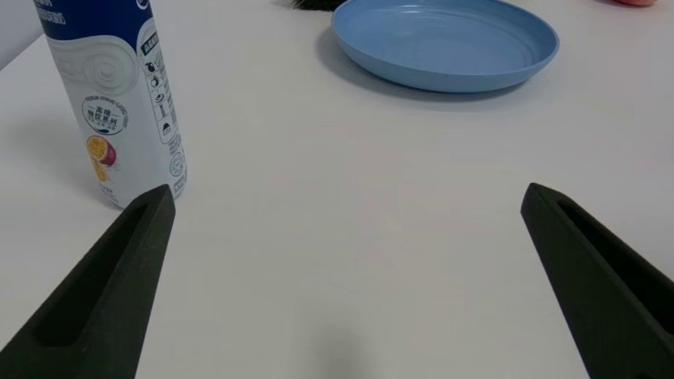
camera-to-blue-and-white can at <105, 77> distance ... 20.9 cm
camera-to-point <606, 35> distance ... 50.2 cm
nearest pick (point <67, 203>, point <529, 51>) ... point <67, 203>
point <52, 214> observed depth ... 25.7 cm
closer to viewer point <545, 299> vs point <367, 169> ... point <545, 299>
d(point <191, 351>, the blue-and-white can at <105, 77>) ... 12.9 cm
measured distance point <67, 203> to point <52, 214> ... 1.1 cm
